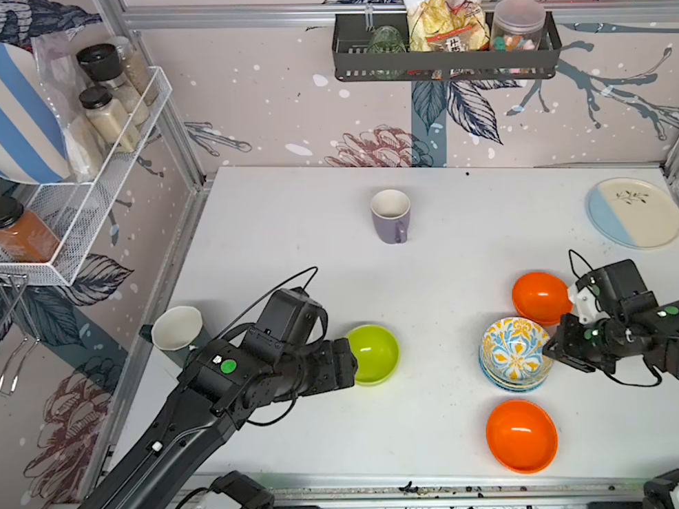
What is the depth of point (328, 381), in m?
0.667
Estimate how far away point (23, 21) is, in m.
0.750
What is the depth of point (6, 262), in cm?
65.1
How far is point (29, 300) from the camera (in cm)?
75.3
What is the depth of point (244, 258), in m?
1.076
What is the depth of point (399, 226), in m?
1.023
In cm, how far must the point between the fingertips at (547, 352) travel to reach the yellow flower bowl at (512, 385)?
8.1
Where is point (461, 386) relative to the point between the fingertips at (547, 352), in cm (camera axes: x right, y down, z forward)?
-13.7, 7.7, 5.5
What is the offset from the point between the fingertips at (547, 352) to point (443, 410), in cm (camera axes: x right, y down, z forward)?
-17.2, 10.9, 2.9
